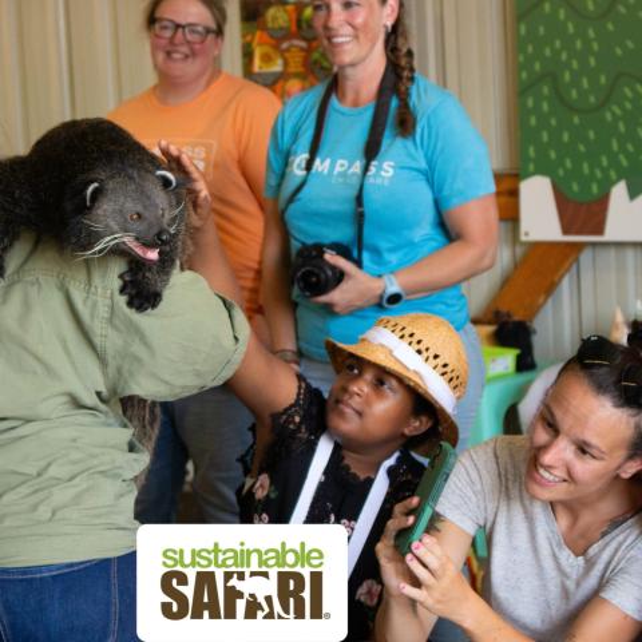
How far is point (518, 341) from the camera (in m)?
3.480
